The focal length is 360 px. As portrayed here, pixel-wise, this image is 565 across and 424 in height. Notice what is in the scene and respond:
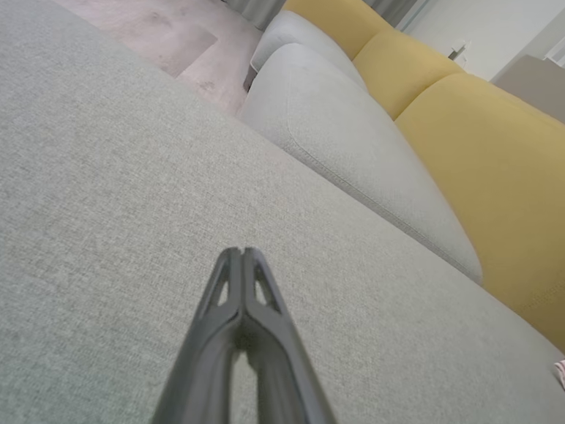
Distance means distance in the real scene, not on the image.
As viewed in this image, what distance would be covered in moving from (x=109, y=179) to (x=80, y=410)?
12.3 centimetres

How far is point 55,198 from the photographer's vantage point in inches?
6.41

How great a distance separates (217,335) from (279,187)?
10.17 inches

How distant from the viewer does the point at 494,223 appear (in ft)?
3.00

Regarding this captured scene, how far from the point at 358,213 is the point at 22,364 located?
1.174 feet

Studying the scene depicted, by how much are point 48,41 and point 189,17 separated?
2.12m

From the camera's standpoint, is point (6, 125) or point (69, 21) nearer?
point (6, 125)

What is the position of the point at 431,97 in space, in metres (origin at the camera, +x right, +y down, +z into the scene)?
(0.596, -0.460, 1.536)

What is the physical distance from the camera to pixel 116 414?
0.399 feet

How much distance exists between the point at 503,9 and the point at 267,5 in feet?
6.40

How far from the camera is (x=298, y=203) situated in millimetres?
323

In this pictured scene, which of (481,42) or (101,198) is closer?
(101,198)

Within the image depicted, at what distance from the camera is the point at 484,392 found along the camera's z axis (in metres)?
0.30

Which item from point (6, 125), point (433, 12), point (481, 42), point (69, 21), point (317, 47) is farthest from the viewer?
point (433, 12)

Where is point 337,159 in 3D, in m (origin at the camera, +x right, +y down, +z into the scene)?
(0.096, -0.093, 0.656)

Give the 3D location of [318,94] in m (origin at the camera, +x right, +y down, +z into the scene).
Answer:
(0.084, -0.283, 0.889)

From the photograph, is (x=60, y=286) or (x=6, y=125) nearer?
(x=60, y=286)

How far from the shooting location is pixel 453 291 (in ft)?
1.37

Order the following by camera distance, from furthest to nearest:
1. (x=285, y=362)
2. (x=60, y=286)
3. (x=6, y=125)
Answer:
(x=6, y=125), (x=60, y=286), (x=285, y=362)

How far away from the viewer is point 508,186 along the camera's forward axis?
3.128ft

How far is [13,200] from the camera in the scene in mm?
149

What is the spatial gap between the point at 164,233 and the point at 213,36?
87.87 inches

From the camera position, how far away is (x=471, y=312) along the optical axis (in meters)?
0.41
